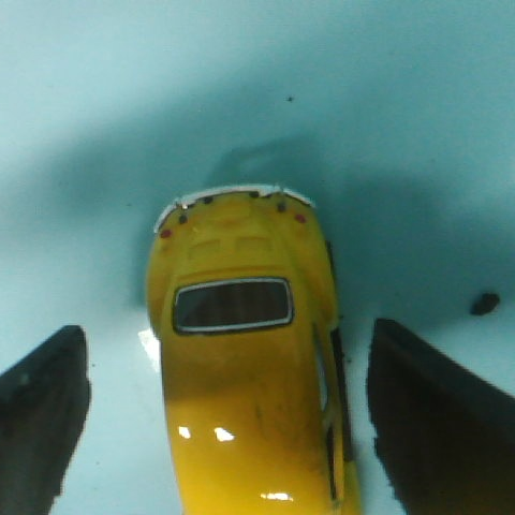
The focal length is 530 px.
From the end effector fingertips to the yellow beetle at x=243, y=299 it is 22 mm.
